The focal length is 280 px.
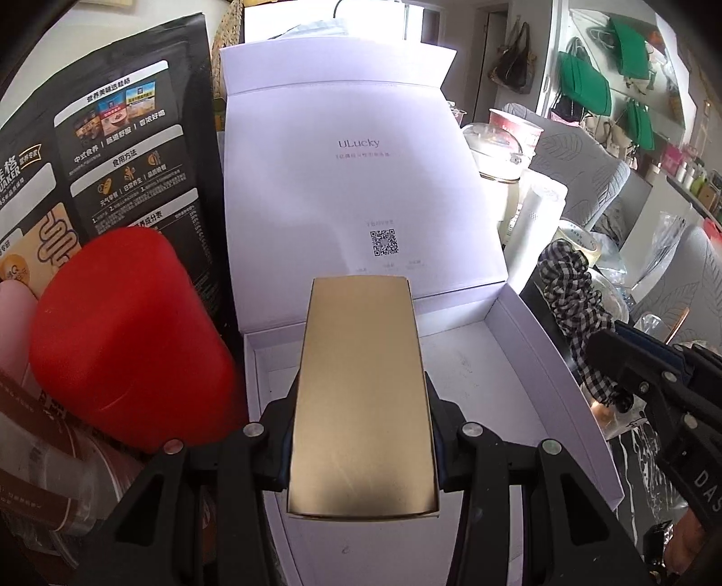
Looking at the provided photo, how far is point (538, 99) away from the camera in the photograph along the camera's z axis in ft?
3.622

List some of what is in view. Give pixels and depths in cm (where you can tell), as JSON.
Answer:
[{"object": "black printed pouch", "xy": [122, 149]}, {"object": "gold carton", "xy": [361, 397], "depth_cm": 8.7}, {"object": "red rounded container", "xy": [131, 334], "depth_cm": 7.6}]

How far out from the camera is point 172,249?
108mm

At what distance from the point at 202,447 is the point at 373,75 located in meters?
0.312

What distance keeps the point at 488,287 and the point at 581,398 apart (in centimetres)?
12.3

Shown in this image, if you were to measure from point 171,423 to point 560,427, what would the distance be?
26.7cm

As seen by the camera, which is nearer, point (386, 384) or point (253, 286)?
point (386, 384)

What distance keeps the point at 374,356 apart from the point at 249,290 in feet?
0.382

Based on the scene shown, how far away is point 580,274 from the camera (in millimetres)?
109

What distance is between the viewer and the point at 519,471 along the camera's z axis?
0.199 ft

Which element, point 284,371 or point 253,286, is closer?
point 253,286

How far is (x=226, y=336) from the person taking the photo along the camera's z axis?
0.230 metres

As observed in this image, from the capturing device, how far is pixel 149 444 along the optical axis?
0.094m

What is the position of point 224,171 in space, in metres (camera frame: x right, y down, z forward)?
(-0.105, -0.104, 0.179)

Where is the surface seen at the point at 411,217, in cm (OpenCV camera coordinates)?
(4.0, -6.8, 20.4)

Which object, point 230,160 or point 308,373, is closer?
point 308,373

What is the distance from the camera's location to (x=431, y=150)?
214 mm

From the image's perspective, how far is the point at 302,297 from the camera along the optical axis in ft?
0.606
